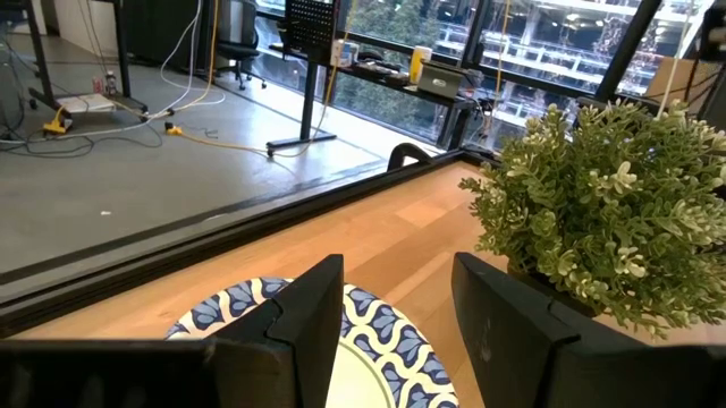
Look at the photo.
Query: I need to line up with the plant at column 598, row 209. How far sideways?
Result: 14.0 centimeters to the right.
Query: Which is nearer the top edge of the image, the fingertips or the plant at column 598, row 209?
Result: The plant at column 598, row 209.
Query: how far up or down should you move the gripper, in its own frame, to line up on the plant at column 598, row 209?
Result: 2.6 centimeters down.
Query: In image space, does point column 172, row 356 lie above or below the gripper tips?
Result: Below.
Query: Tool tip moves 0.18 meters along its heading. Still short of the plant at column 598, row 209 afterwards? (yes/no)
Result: No.
